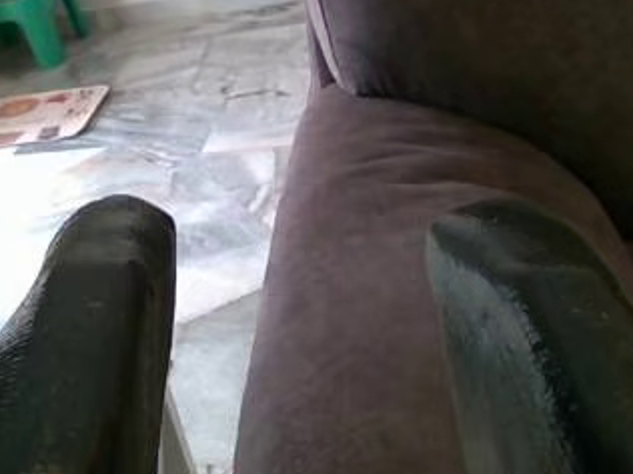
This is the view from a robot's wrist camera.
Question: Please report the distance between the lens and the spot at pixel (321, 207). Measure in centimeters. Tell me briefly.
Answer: Maybe 60.5cm.

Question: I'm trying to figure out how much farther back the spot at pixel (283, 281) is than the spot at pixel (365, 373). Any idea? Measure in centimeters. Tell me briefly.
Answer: By about 11.4cm.

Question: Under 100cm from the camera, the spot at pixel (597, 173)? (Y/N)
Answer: Y.

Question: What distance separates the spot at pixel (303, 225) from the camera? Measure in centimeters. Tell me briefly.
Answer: Maybe 59.6cm.

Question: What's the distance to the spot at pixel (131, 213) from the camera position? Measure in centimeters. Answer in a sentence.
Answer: The camera is 9.1cm from the spot at pixel (131, 213).

